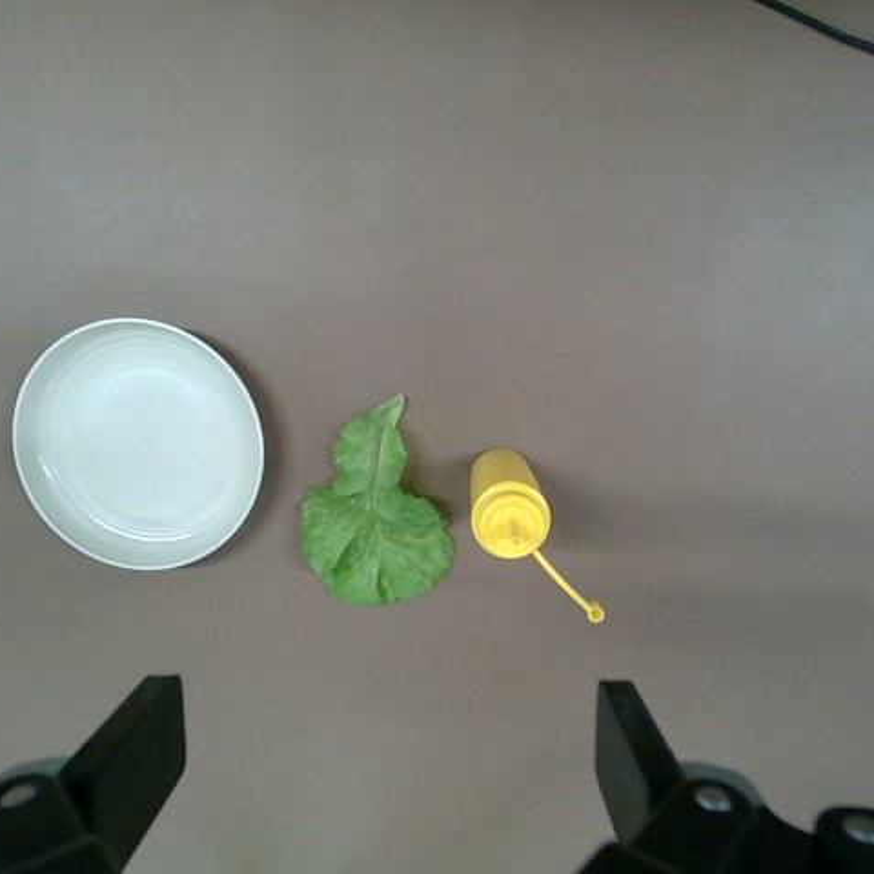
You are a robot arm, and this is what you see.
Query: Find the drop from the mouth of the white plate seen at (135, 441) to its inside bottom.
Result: approx. 1.9 centimeters
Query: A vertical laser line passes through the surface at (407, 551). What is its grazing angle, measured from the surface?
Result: approx. 81°
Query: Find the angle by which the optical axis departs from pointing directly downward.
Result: approx. 9°
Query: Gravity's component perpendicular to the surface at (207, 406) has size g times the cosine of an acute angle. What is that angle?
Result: approx. 6°
